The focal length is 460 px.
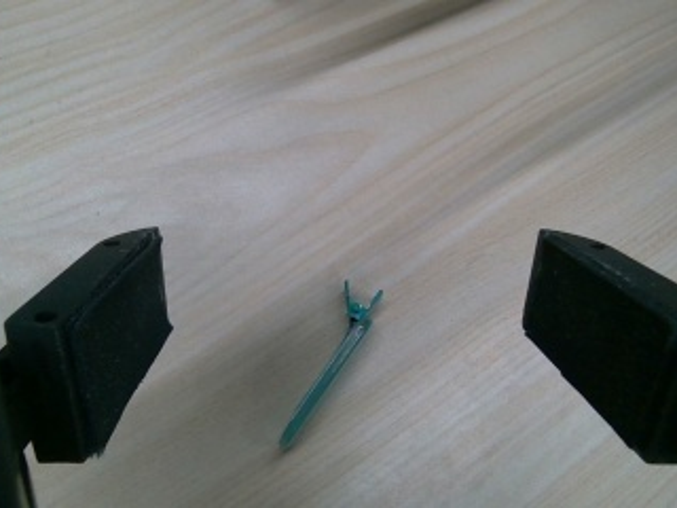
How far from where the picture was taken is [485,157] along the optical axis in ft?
0.59

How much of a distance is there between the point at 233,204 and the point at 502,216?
98 millimetres

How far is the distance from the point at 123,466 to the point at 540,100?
0.20 m

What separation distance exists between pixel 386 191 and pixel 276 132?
4.5 centimetres

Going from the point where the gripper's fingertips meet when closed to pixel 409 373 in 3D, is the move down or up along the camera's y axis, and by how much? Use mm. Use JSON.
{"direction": "down", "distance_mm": 32}

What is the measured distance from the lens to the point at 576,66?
202 millimetres

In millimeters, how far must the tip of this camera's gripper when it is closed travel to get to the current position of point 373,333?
44

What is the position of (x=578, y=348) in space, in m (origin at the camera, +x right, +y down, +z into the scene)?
(0.046, 0.018, 0.090)

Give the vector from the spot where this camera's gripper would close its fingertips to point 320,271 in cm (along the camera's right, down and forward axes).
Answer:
(-1.1, 0.0, 4.1)

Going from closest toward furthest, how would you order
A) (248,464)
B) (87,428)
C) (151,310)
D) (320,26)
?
1. (87,428)
2. (151,310)
3. (248,464)
4. (320,26)

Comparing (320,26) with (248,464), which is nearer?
(248,464)

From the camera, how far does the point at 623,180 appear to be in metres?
0.19

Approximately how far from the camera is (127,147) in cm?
15.1

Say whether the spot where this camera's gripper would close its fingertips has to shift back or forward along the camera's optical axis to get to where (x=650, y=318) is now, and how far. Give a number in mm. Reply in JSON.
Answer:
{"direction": "back", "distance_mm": 38}

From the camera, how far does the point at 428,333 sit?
15.6cm

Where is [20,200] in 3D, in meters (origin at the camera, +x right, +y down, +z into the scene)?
(-0.101, -0.017, 0.139)

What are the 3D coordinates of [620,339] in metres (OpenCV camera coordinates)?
(0.048, 0.015, 0.080)

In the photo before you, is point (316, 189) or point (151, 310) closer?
point (151, 310)

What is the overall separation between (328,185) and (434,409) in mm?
83

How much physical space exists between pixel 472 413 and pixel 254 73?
14.2 cm

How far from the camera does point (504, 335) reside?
6.34 inches

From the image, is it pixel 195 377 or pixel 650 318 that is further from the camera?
pixel 195 377

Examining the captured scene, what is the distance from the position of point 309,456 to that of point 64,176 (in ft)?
0.39

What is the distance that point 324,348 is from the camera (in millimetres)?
147

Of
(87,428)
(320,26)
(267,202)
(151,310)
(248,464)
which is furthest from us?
(320,26)

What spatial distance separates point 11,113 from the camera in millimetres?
146

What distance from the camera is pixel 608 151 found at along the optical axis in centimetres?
19.2
